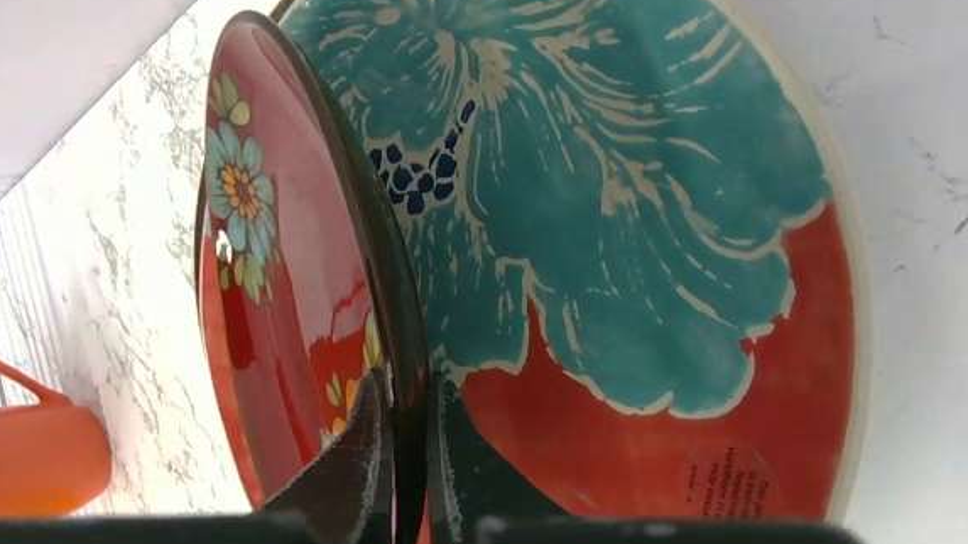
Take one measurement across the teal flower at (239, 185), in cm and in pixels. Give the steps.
Actual size ≈ 4.1 cm
Edges: (231, 126), (249, 253)
Apparent size = √((249 - 231)² + (253 - 126)²) = 128 px
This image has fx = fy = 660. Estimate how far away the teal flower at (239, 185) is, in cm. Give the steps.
Depth = focal length × actual size / apparent size = 660 × 4.1 / 128 = 21.1 cm
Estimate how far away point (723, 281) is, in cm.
13.6
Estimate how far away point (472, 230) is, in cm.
18.7
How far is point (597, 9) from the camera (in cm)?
14.8
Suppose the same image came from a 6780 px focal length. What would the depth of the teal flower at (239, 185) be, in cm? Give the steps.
Depth = focal length × actual size / apparent size = 6780 × 4.1 / 128 = 217.2 cm
